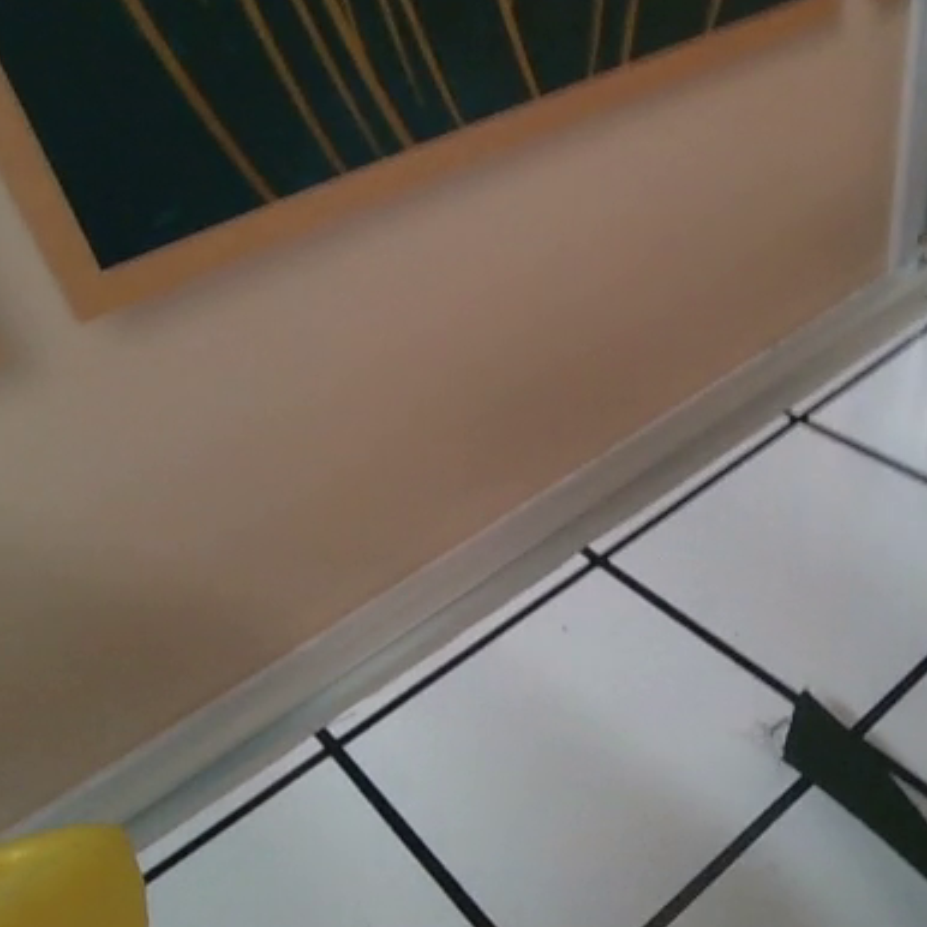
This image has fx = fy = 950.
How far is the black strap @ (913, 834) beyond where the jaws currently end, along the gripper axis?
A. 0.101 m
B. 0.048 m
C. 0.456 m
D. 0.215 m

A

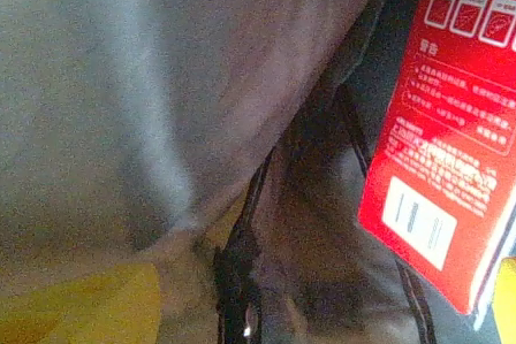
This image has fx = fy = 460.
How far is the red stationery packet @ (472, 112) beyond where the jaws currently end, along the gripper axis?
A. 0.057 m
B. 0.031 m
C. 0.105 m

C

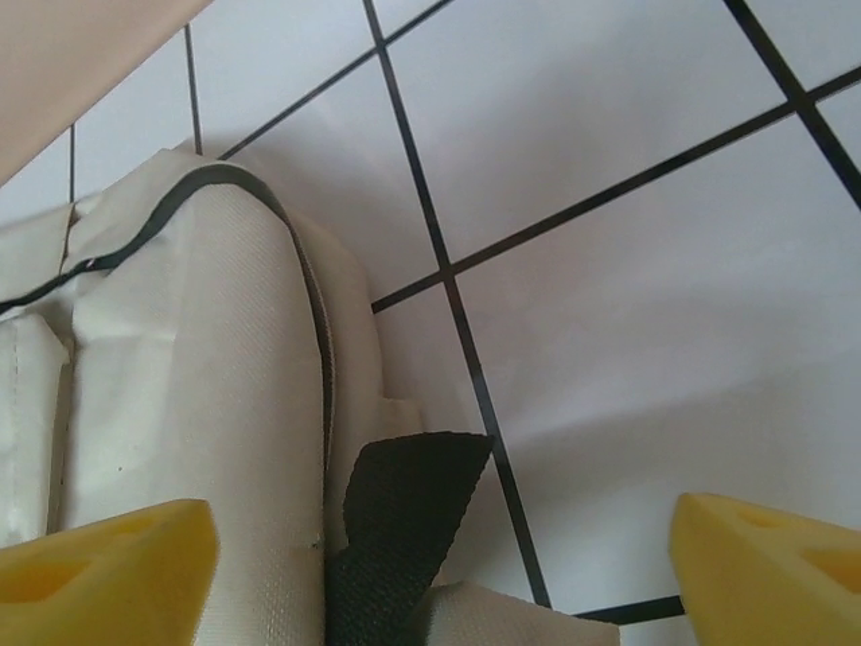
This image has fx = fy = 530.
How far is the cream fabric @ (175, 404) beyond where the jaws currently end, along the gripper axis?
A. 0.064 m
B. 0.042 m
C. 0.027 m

A

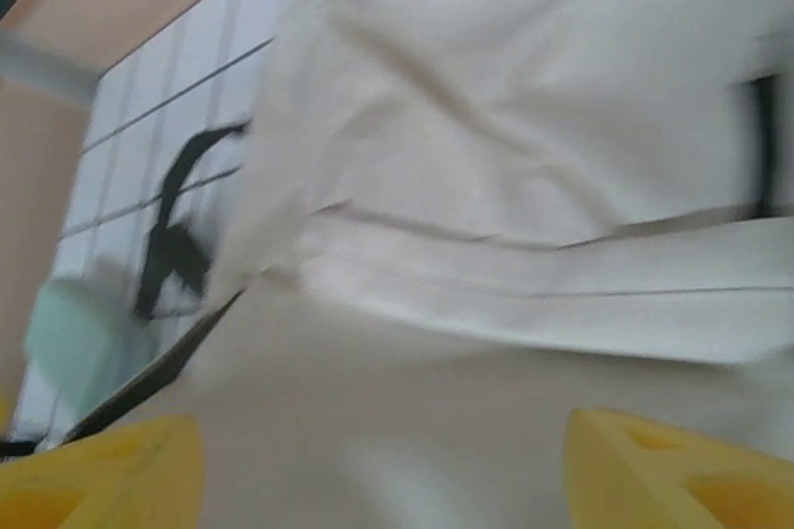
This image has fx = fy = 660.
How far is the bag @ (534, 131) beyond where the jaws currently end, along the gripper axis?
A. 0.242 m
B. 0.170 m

B

